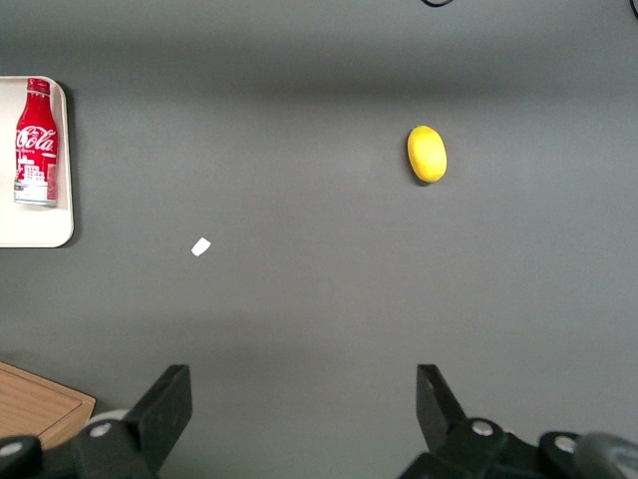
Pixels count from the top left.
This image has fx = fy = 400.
Q1. Using depth, how far is the spot at (328, 364) from the spot at (459, 194)?
(A) 32.2 cm
(B) 16.0 cm
A1. (A)

Q2. What depth would a depth sensor at the camera report for the spot at (561, 223)?
(A) 140.9 cm
(B) 90.7 cm
(C) 218.9 cm
(D) 58.4 cm
A2. (D)

Q3. Based on this photo, what's the distance between the spot at (320, 235) and the spot at (164, 185)?
(A) 23.5 cm
(B) 94.8 cm
(C) 47.2 cm
A3. (A)

Q4. Distance, the spot at (561, 223) to the spot at (464, 129)?
(A) 34.6 cm
(B) 20.0 cm
A4. (B)

Q5. Guess how far the spot at (459, 194) is from the lens.
(A) 123.9 cm
(B) 575.5 cm
(C) 57.5 cm
(D) 267.1 cm
A5. (C)

Q6. The spot at (505, 95) — depth?
(A) 112.5 cm
(B) 56.4 cm
(C) 224.6 cm
A6. (B)

